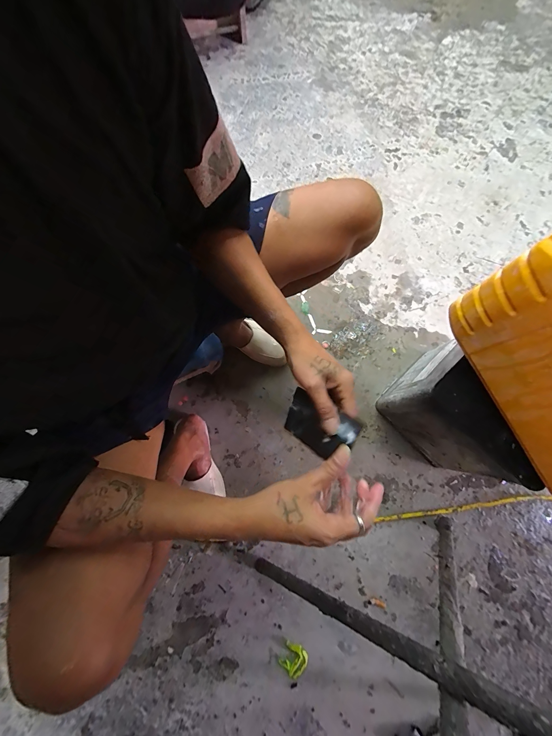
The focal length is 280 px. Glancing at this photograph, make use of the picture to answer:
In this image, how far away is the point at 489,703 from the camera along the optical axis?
0.894 ft

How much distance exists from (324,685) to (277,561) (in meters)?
0.28

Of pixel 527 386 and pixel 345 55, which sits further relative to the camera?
pixel 345 55

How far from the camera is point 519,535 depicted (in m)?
0.71

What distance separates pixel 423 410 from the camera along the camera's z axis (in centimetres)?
57.4

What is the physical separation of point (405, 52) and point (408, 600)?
6.016ft

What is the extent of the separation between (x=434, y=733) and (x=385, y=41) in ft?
7.02

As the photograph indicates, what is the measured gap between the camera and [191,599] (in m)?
0.66

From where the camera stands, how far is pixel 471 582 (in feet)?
2.26

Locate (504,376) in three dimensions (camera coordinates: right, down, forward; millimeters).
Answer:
(341, 13, 424)

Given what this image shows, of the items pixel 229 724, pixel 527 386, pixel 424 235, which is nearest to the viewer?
pixel 527 386

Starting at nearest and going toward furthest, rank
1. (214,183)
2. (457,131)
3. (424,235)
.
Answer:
(214,183) → (424,235) → (457,131)

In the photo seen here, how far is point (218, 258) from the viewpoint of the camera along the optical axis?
1.228 ft

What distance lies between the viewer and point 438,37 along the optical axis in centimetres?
111.0

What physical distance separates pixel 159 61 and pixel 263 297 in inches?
9.28

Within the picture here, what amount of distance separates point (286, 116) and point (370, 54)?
449mm

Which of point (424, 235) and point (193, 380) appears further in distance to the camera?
point (424, 235)

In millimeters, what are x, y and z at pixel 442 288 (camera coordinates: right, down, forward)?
(506, -243, 859)

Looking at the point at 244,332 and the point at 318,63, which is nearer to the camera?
the point at 244,332

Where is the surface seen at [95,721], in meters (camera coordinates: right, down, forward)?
(-0.380, 0.744, 0.595)

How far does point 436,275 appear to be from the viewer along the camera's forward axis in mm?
870

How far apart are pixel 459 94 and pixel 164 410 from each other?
1.47 m

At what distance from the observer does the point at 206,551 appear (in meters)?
0.69
